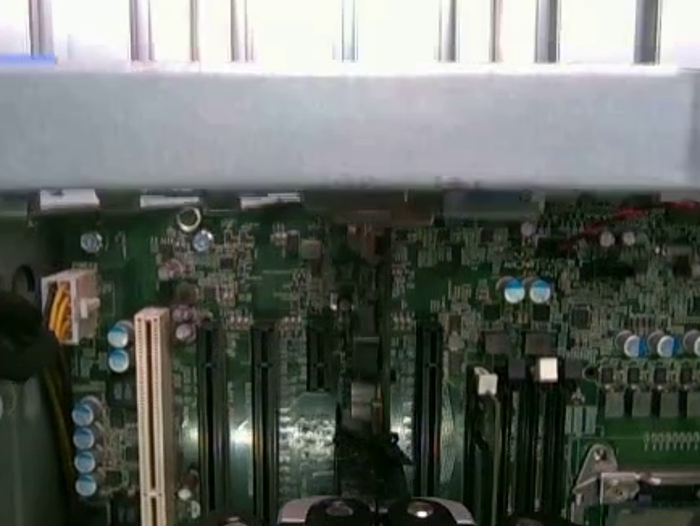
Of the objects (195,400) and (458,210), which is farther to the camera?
(195,400)

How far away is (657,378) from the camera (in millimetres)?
242

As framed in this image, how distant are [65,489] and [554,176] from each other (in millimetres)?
231

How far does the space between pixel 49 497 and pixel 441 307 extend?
0.533ft

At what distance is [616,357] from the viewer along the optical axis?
243 mm

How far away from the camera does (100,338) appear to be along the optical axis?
9.33 inches

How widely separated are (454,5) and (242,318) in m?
0.147

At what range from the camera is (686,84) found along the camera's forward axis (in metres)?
0.085

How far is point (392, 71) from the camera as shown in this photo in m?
0.084

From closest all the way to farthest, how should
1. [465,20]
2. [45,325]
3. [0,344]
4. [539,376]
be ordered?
[0,344] → [45,325] → [539,376] → [465,20]

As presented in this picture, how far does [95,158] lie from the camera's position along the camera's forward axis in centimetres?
8.4

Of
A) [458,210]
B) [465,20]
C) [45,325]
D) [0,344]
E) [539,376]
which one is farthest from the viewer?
[465,20]

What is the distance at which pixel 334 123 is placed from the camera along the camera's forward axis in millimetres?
84

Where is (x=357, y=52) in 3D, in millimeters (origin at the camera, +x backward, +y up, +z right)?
(-248, 82, 3)

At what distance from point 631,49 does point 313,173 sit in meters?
0.215

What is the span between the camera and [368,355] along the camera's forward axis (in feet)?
0.778

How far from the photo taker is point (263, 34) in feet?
0.807

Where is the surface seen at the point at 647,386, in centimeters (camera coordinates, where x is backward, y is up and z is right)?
(-24.3, -4.7, 11.4)

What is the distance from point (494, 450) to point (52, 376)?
0.167m

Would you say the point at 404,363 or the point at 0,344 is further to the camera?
the point at 404,363

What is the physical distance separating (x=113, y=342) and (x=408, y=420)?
0.113m

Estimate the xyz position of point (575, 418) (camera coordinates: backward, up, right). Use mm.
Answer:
(-244, -60, 86)
